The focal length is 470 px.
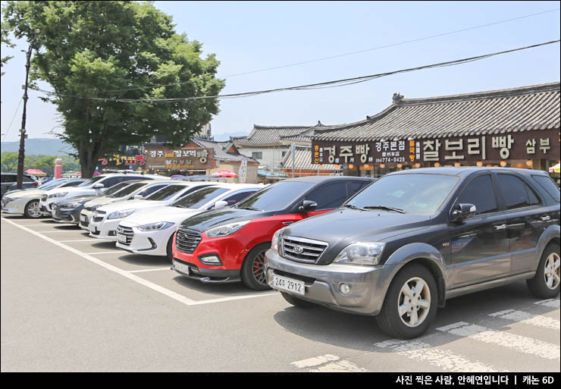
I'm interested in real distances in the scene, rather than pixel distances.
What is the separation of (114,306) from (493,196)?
4.73m

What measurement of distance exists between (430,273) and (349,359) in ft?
4.19

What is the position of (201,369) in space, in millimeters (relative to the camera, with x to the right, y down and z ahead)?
(-635, 1404, 3771)

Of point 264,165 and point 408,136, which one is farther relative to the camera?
point 264,165

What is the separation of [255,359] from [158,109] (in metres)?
22.5

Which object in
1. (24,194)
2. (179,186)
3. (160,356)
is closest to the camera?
(160,356)

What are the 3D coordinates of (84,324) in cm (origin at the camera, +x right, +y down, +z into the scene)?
(-206, 136, 494)

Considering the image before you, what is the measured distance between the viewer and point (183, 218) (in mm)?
8734

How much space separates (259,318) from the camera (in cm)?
527

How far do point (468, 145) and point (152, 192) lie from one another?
10994 mm

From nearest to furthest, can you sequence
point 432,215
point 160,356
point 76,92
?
point 160,356 < point 432,215 < point 76,92

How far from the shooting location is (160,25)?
2791 centimetres

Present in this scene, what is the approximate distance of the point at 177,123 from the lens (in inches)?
1065

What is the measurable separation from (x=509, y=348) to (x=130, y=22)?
26.3 meters

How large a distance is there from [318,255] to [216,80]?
997 inches

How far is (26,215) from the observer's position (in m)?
18.1

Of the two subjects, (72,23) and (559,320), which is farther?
(72,23)

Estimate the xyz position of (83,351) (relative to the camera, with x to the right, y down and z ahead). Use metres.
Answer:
(-1.71, 1.37, 4.10)

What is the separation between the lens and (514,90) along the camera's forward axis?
20.3 metres

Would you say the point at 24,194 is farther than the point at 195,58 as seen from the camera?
No

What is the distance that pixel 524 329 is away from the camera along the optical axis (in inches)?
188

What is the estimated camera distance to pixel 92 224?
1111 centimetres

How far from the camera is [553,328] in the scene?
4746 mm
